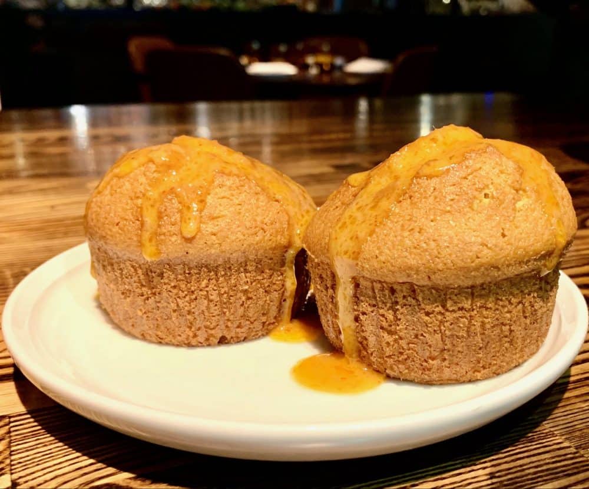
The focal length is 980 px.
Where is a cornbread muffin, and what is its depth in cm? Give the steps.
Location: (442, 258)
Edge pixels: (327, 333), (560, 180)
Apparent span = √((560 - 327)² + (333 - 180)²) = 279 px
Actual span ≈ 8.3 cm
Depth = focal length × actual span / apparent span = 980 × 8.3 / 279 = 29.2 cm
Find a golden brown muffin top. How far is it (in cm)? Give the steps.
Location: (447, 213)
Edge pixels: (308, 229), (570, 201)
Apparent span = √((570 - 308)² + (229 - 201)²) = 263 px
Actual span ≈ 7.8 cm
Depth = focal length × actual span / apparent span = 980 × 7.8 / 263 = 29.1 cm
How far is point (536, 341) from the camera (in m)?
0.307
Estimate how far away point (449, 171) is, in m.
0.290
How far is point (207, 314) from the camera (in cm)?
32.8
